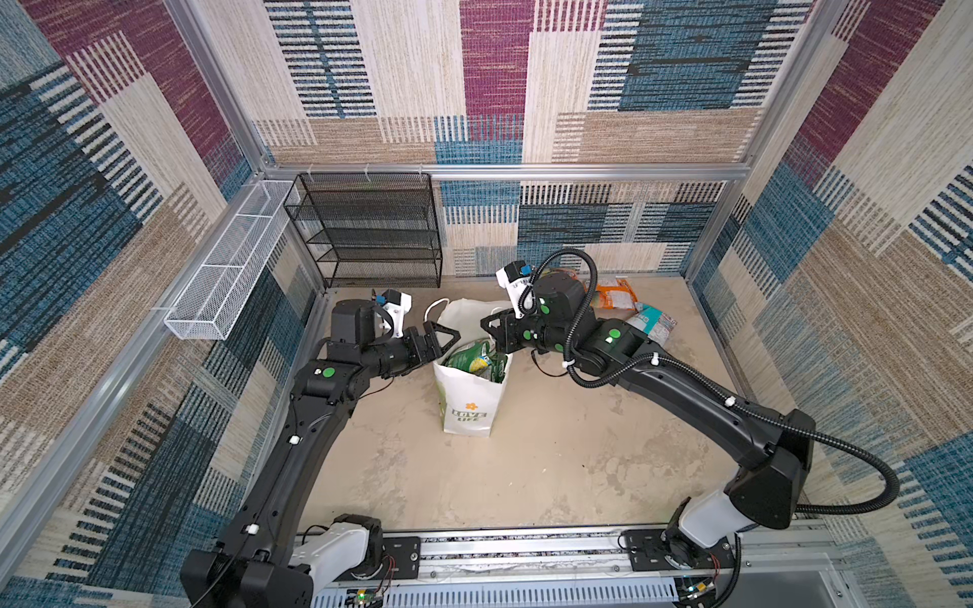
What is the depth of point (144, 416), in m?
0.624
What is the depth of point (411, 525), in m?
0.787
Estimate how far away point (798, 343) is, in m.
0.844
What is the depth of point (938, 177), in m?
0.570
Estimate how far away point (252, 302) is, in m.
0.921
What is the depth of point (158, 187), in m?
0.661
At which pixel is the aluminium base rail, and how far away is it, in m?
(583, 567), 0.741 m
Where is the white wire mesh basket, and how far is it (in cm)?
(210, 307), 71.1 cm
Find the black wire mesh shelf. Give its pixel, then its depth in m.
(367, 229), 1.129 m
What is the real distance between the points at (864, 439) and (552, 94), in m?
0.908
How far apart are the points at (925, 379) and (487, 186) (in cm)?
92.7
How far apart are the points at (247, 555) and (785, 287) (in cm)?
108.1
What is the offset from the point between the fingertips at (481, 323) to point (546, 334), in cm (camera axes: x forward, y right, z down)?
-12.6, 10.3, 1.6
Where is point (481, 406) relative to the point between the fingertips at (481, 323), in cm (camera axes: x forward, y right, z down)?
6.0, -0.2, 17.0
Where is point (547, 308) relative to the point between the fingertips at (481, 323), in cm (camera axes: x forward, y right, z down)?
-17.2, 9.8, -2.3
